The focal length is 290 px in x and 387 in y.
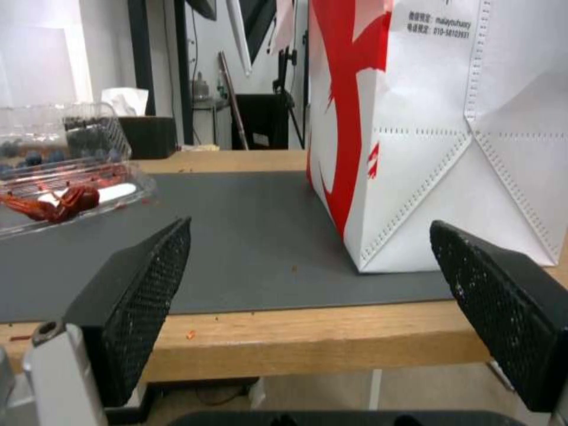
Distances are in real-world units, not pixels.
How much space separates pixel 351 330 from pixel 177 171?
0.526 m

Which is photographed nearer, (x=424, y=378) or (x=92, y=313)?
(x=92, y=313)

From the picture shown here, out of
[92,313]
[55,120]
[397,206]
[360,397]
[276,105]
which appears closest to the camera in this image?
[92,313]

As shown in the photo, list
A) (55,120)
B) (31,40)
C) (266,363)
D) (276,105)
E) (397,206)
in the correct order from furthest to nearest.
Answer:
(276,105), (31,40), (55,120), (397,206), (266,363)

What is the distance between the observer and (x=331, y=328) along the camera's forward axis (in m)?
0.194

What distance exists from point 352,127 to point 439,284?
0.124 meters

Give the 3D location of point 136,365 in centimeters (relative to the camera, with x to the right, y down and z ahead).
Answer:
(-4.3, 3.4, 8.3)

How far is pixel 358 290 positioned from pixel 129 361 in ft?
0.599

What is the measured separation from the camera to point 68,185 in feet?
1.448

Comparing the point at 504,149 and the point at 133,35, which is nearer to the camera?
the point at 504,149

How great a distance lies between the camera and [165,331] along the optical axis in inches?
7.67

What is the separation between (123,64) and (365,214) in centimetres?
97.3

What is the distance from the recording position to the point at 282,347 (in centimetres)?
18.4

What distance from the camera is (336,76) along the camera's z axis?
0.288 meters

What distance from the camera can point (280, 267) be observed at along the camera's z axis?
268 mm

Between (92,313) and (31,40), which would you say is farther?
(31,40)

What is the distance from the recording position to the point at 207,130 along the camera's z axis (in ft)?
6.110

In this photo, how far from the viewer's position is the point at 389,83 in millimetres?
216

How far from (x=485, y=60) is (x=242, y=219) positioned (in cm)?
28.2

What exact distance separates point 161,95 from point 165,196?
2.362 ft

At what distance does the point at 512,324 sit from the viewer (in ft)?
0.257

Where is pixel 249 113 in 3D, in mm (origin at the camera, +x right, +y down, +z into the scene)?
(-343, -735, 2821)

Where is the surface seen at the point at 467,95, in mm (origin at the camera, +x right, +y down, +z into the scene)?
(142, -68, 220)
